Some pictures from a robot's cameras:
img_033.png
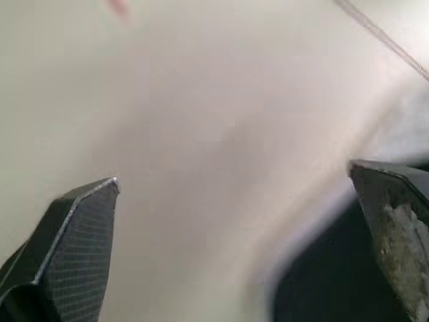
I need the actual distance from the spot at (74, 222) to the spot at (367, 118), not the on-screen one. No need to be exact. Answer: Approx. 208 millimetres.
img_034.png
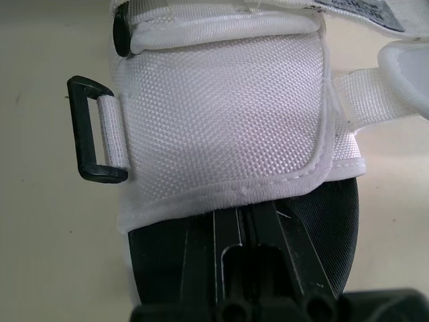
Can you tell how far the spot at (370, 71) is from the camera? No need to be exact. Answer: Approx. 99 millimetres.
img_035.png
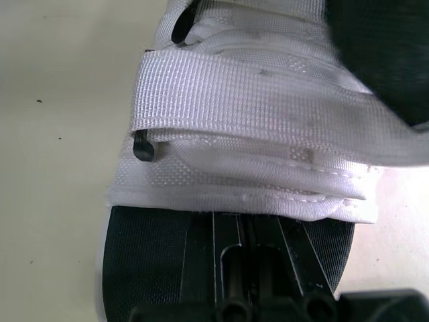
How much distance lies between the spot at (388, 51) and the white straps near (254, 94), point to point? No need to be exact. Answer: Approx. 34 millimetres.
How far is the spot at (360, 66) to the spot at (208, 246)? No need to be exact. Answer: Approx. 61 millimetres.
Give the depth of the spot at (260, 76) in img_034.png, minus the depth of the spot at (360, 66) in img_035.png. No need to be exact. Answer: 20 millimetres.
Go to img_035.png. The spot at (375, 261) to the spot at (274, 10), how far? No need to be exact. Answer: Approx. 119 millimetres.
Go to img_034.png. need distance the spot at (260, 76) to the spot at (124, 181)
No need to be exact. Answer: Approx. 57 millimetres.
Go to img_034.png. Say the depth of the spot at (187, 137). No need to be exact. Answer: Approx. 80 millimetres.
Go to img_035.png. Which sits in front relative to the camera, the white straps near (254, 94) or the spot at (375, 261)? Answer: The white straps near (254, 94).
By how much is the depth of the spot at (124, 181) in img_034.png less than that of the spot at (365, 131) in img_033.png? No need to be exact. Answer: 139 millimetres.
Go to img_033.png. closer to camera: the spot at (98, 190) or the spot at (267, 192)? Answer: The spot at (98, 190).
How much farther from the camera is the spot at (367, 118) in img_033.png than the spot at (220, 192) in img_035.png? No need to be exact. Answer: 156 millimetres.
